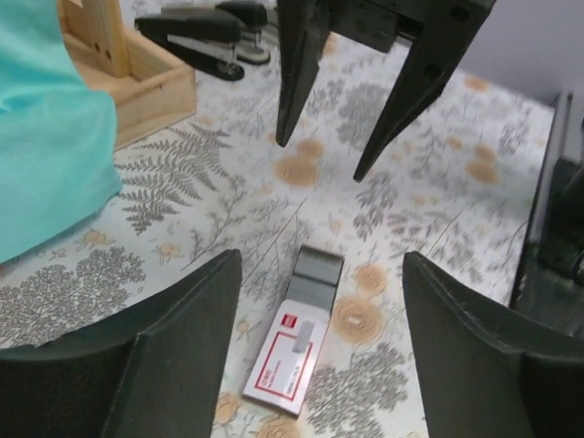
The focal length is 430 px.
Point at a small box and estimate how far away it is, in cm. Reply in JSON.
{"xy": [284, 367], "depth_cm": 28.5}
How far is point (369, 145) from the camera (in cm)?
23.5
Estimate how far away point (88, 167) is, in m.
0.348
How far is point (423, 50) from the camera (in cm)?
19.3
